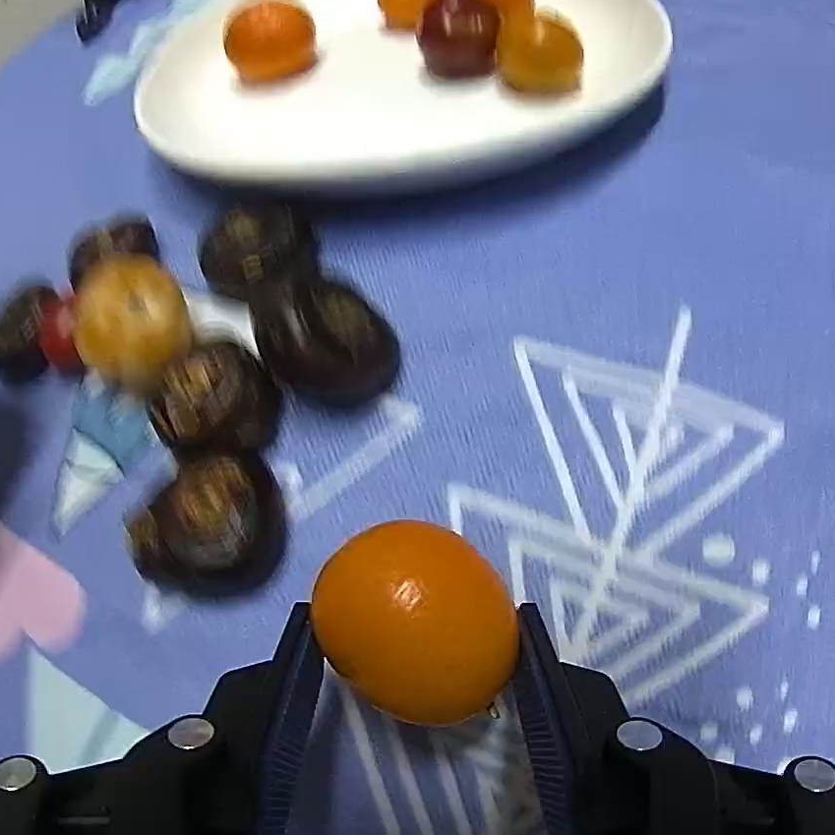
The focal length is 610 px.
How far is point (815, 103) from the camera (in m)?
0.208
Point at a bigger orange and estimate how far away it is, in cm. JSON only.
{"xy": [411, 616], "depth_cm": 10.1}
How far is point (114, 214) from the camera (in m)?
0.243
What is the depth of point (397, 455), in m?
0.173
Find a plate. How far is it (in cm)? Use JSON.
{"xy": [367, 123], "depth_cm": 22.9}
